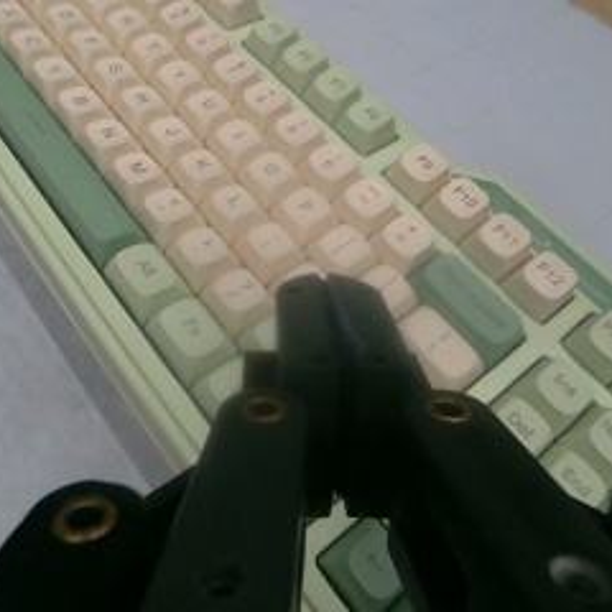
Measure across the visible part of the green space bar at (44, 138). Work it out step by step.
True size ~ 1.7 cm
Opposite edges: (18, 158), (59, 127)
Size in pixels = sqrt((59 - 18)**2 + (158 - 127)**2) = 51 px
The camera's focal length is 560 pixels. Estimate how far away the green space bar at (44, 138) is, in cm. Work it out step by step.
Distance = focal length * true size / size in pixels = 560 * 1.7 / 51 = 18.7 cm
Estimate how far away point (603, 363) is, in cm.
16.6
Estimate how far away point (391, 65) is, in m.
0.291
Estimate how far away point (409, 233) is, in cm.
18.0
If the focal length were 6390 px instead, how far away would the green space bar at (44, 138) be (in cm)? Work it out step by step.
Distance = focal length * true size / size in pixels = 6390 * 1.7 / 51 = 213.0 cm
